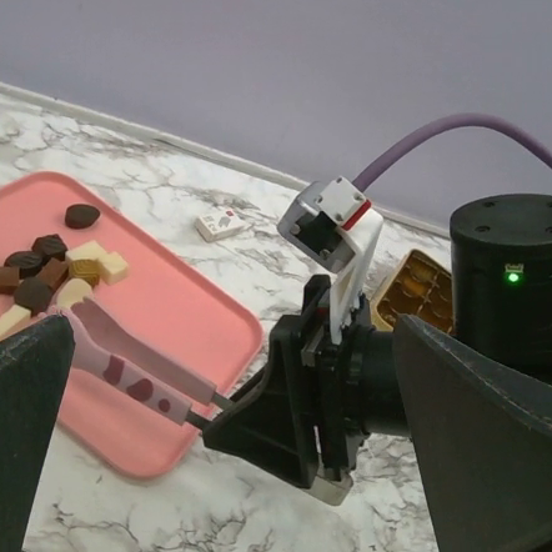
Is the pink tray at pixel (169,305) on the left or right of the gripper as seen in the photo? left
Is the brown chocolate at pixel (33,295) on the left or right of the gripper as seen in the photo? left
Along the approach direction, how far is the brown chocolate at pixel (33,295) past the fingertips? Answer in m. 0.195
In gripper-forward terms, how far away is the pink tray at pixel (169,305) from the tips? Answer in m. 0.235
